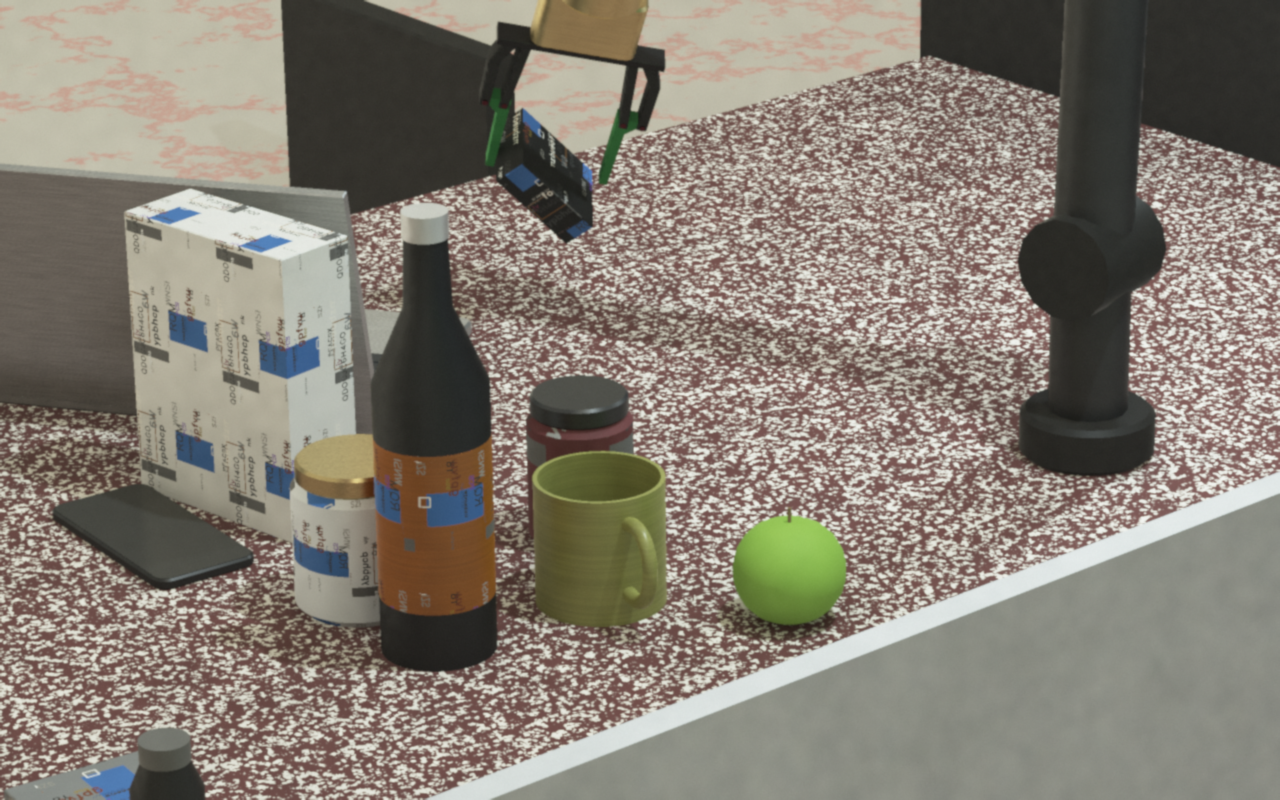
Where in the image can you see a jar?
(336,531)

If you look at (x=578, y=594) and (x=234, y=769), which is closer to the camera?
(x=234, y=769)

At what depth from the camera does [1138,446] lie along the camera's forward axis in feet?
9.639

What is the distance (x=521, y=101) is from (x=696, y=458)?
372.1cm

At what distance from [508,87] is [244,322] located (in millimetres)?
410

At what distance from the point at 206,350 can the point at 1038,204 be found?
907 millimetres

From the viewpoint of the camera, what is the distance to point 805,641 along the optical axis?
268.9cm

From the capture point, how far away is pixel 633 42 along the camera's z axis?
3.102m

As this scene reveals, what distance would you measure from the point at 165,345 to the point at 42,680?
12.49 inches

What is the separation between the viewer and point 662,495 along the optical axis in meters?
2.712

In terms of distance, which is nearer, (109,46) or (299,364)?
(299,364)

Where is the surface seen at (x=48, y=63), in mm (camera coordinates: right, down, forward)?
(-987, -562, 6878)

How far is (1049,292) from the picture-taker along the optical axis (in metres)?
2.904

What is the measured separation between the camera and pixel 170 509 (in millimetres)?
2883

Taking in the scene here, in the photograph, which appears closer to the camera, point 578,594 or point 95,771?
point 95,771

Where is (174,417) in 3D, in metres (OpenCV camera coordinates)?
(-0.326, 0.012, 2.891)

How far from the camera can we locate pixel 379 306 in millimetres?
3274

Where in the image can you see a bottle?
(433, 469)

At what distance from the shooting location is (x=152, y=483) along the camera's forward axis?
9.610 ft
